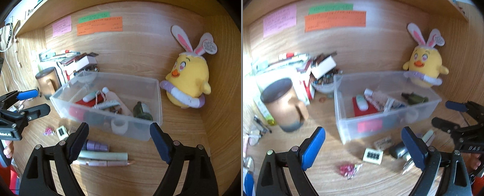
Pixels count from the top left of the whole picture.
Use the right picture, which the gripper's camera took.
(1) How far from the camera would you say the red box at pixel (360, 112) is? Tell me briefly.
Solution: It's roughly 23.0 centimeters from the lens.
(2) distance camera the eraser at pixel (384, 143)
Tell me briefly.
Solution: Around 18.5 centimeters.
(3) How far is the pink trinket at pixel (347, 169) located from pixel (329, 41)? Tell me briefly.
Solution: I'd say 35.8 centimeters.
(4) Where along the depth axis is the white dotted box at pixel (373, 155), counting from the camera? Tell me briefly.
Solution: 16.0 centimeters.
